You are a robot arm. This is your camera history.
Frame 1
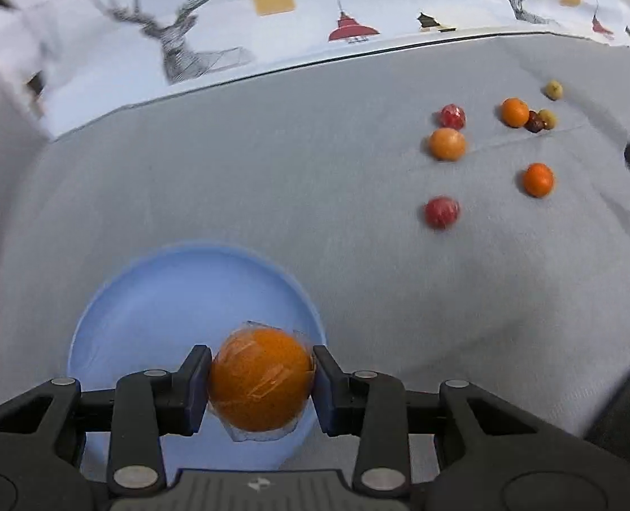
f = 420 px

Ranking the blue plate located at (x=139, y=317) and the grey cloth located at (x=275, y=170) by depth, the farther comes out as the grey cloth.
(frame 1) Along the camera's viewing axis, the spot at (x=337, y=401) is 4 inches out.
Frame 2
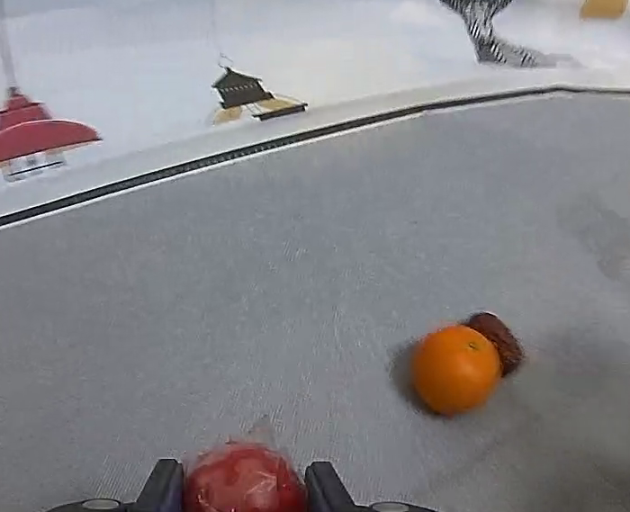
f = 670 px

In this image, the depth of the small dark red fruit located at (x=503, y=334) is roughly 12 inches.
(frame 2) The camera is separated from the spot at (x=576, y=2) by 22 inches.
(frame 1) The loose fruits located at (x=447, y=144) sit 17 inches from the camera.
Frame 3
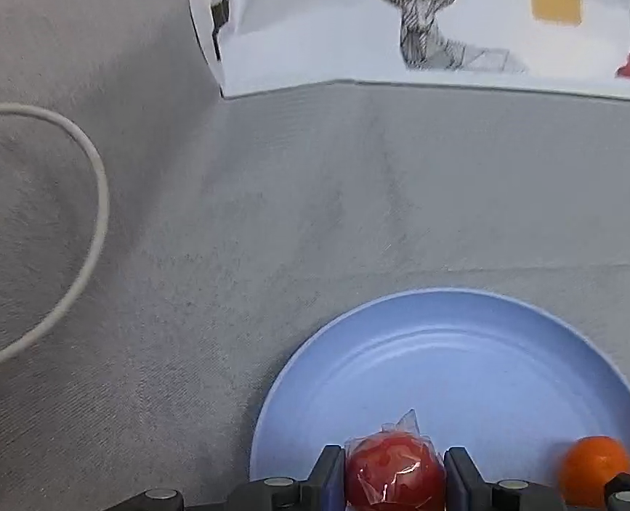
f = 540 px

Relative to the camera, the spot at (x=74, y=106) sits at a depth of 9 inches.
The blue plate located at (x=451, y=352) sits 11 inches from the camera.
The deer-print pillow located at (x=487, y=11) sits 20 inches from the camera.
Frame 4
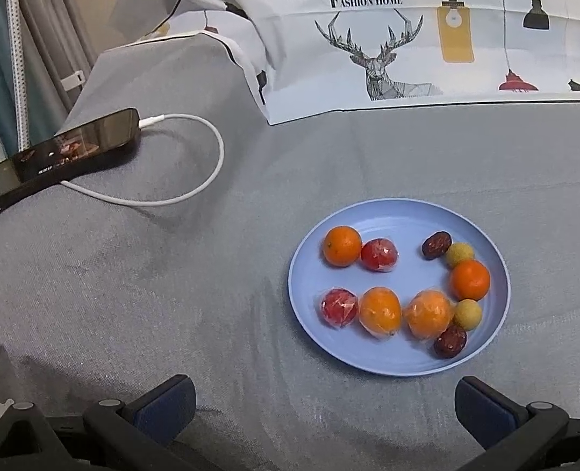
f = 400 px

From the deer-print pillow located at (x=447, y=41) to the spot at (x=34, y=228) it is 27 inches.
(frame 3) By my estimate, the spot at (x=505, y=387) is 10 inches from the camera.
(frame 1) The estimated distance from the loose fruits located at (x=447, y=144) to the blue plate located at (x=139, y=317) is 14 inches.
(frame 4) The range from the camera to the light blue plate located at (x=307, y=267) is 15 inches.
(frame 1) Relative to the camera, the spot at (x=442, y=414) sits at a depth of 4 inches.
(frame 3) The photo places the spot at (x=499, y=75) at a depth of 19 inches.
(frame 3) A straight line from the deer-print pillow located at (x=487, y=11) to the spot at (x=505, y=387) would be 17 inches long.
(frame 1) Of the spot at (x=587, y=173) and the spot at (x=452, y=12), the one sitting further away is the spot at (x=452, y=12).
